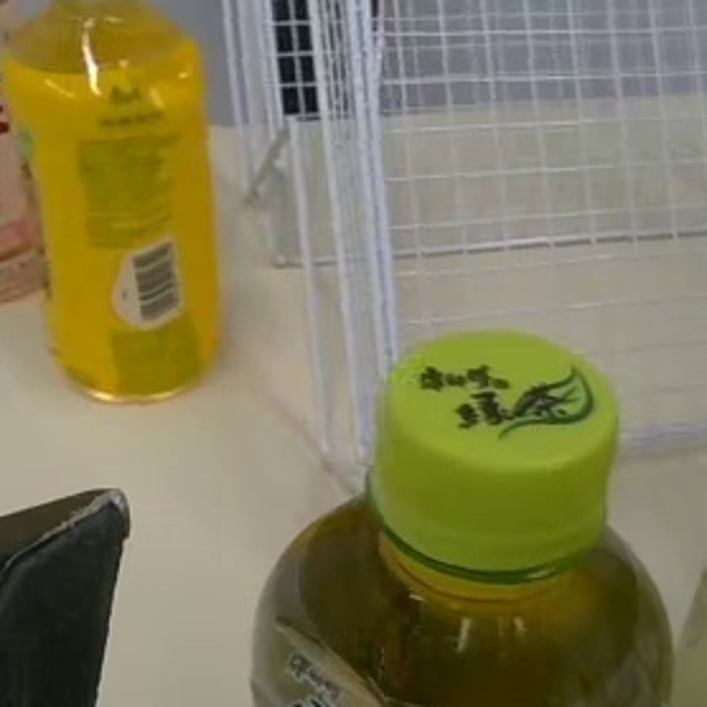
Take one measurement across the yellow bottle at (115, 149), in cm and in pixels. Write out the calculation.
Actual span ≈ 5.6 cm
Edge pixels: (31, 165), (209, 133)
Span in pixels = √((209 - 31)² + (165 - 133)²) = 181 px
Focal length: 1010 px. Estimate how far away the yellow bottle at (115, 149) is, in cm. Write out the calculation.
Depth = focal length × actual span / span in pixels = 1010 × 5.6 / 181 = 31.2 cm
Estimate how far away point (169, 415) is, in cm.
36.3
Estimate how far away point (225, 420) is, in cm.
36.4
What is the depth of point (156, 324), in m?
0.344
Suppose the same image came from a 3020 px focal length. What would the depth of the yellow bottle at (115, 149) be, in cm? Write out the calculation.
Depth = focal length × actual span / span in pixels = 3020 × 5.6 / 181 = 93.4 cm
